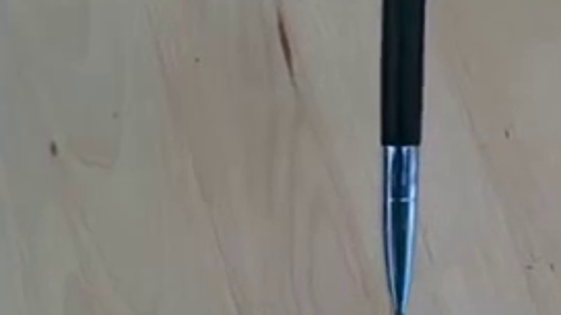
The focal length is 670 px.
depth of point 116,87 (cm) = 24
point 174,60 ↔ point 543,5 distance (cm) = 13
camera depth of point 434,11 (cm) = 24
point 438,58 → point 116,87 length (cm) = 11
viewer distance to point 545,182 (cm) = 22
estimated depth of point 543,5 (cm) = 23
